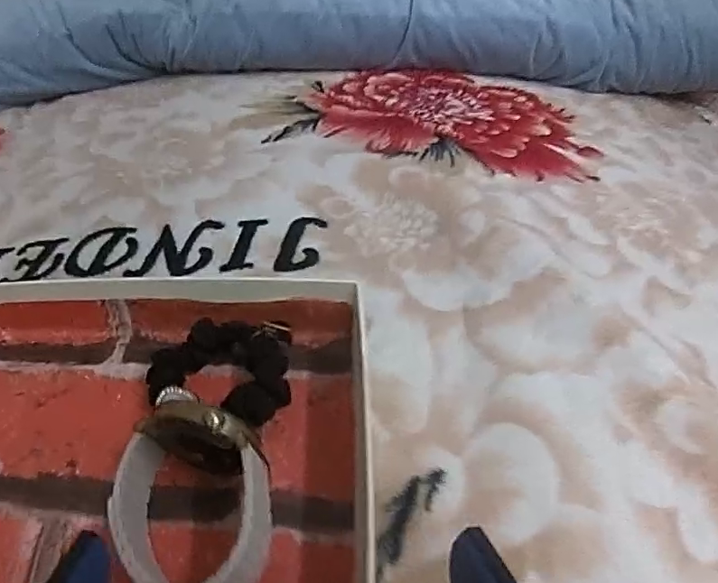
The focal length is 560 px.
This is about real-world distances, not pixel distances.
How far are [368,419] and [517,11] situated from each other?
556mm

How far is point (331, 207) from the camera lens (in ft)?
1.184

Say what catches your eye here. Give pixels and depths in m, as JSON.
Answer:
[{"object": "scrunchie", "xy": [227, 371], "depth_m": 0.248}, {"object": "watch", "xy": [191, 506], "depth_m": 0.195}]

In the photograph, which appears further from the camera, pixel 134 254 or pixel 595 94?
pixel 595 94

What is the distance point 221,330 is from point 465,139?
0.973 ft

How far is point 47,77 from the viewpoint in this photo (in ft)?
1.824

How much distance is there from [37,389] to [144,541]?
113 millimetres

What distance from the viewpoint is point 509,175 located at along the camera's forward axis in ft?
1.326

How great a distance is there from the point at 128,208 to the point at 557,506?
318 millimetres

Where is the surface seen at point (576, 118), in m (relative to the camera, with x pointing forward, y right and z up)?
(0.532, 0.228, 0.185)

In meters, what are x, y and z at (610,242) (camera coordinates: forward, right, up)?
(0.344, 0.168, 0.038)

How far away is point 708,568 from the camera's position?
0.174 m

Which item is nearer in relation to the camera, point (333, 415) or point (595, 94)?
point (333, 415)

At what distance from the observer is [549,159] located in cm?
43.9

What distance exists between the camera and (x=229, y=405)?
0.222 metres

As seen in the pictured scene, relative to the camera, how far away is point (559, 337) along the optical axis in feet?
0.881

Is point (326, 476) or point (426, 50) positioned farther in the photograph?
point (426, 50)

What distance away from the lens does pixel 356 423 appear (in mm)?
214
